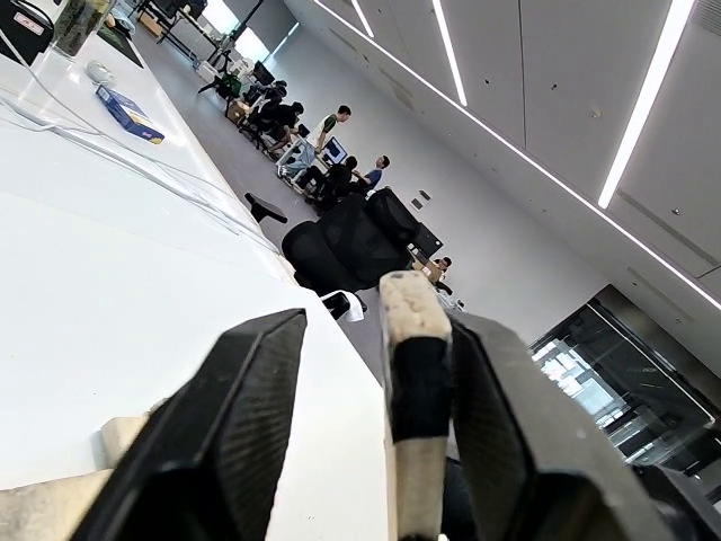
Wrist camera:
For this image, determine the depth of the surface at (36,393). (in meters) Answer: 0.22 meters.
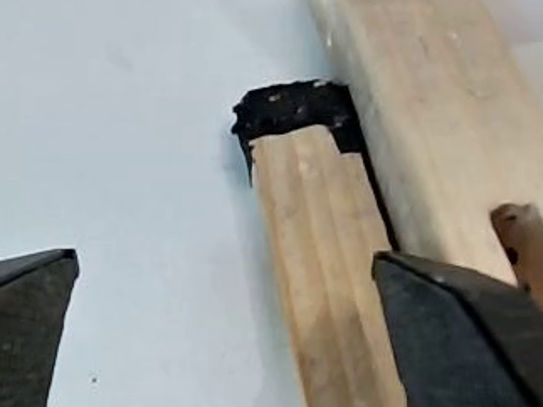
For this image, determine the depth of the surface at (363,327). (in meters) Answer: 0.12 meters.
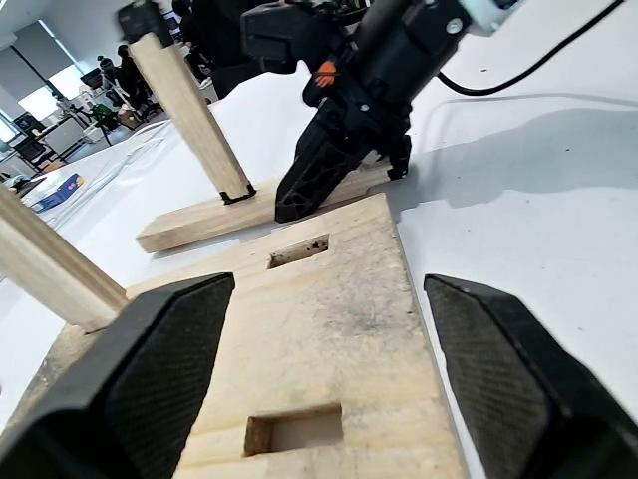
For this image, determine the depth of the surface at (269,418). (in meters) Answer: 0.11 meters.
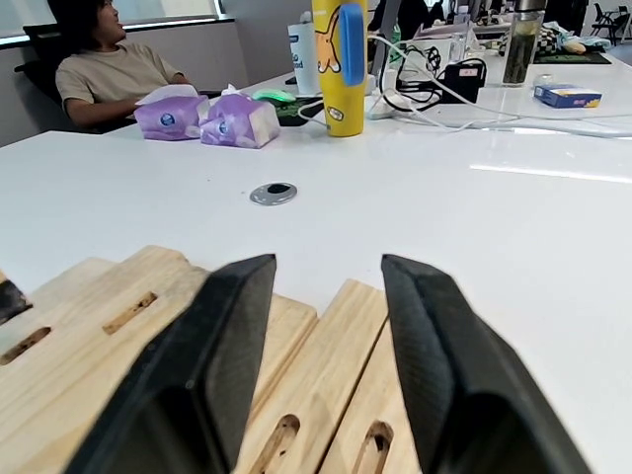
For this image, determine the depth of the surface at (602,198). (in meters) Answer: 0.30 meters.
